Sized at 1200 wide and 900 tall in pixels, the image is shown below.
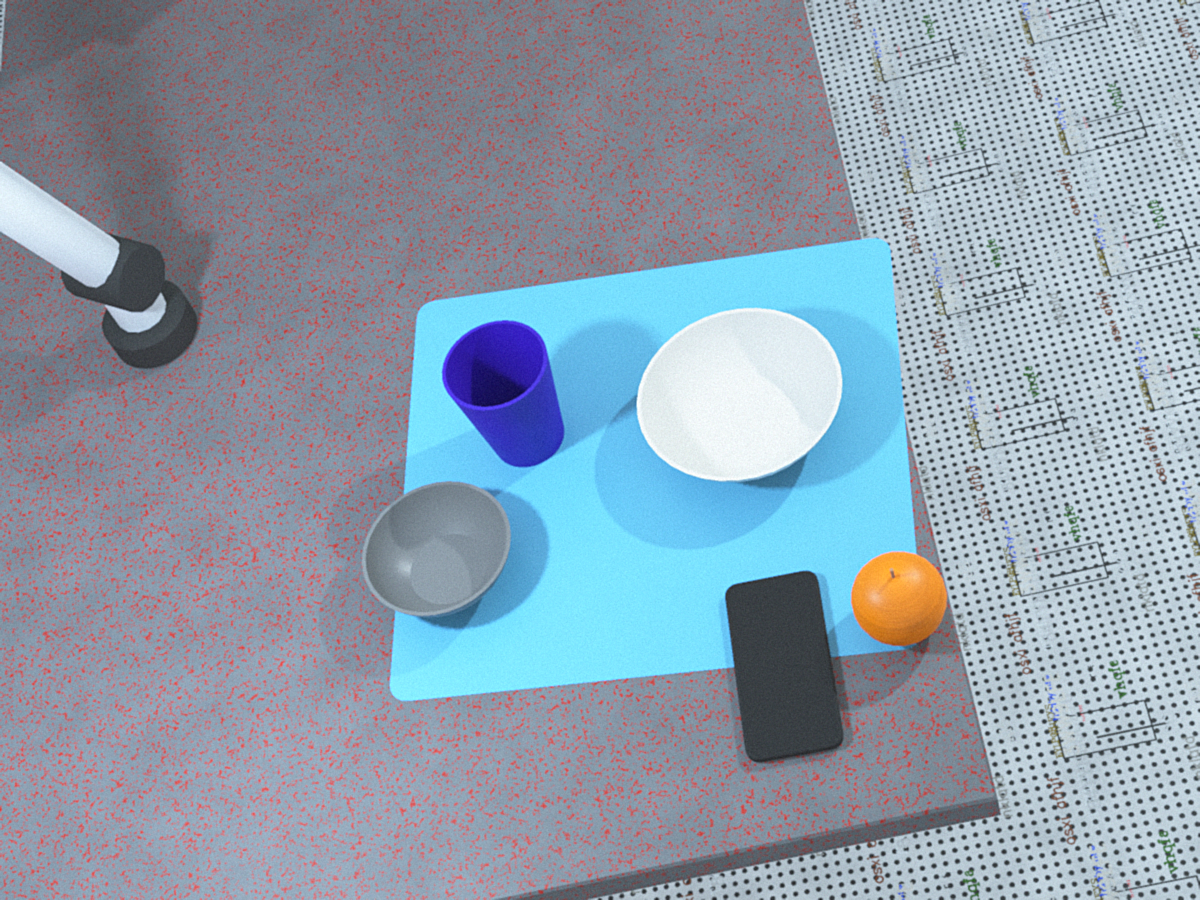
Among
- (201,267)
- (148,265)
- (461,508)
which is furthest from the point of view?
(201,267)

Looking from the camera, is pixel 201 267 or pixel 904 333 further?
pixel 904 333

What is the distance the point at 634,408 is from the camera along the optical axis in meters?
1.64

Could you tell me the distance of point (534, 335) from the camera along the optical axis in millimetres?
1579

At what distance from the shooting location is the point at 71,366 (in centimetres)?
180.9

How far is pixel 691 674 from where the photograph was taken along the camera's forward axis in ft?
4.93

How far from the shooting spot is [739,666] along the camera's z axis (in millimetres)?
1486

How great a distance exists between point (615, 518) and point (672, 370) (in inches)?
4.91

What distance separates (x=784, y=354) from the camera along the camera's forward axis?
161.4cm

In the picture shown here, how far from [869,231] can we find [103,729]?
5.128 feet

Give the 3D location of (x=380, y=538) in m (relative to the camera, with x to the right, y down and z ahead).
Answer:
(-0.167, 0.067, 1.597)

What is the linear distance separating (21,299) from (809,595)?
0.79 m

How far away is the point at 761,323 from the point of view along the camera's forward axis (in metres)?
1.61

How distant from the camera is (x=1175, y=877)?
7.499 ft

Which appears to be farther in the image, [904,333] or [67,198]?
[904,333]

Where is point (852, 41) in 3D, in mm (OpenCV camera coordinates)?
(369, -597, 3071)

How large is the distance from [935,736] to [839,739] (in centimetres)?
6.5
